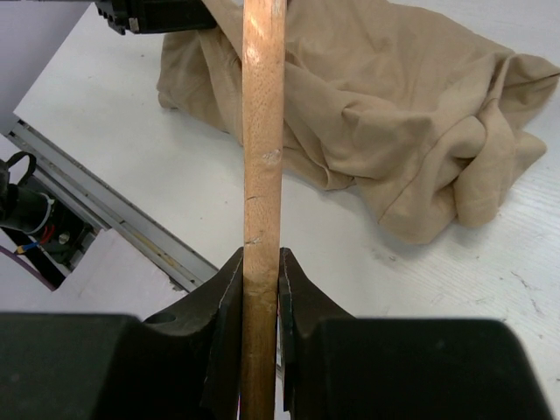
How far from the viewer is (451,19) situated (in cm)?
34.7

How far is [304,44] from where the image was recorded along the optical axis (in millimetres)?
406

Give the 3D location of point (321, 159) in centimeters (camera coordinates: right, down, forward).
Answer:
(4.2, -5.7, 35.2)

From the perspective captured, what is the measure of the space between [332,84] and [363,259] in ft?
0.617

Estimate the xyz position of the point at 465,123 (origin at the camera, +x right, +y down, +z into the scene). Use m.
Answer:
(0.136, -0.067, 0.250)

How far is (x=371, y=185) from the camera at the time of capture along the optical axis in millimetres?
316

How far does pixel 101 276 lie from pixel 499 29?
21.88 inches

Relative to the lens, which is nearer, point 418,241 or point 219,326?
point 219,326

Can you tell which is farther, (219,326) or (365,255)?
(365,255)

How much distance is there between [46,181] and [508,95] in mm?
668

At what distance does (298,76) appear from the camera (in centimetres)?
31.8

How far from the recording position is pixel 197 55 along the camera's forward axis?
0.384m

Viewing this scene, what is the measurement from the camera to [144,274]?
1.410ft

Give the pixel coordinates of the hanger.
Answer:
[263, 132]

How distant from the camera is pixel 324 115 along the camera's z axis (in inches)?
12.13

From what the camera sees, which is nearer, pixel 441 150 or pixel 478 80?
pixel 441 150

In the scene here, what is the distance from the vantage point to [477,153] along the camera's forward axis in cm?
25.5

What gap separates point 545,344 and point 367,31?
0.343m
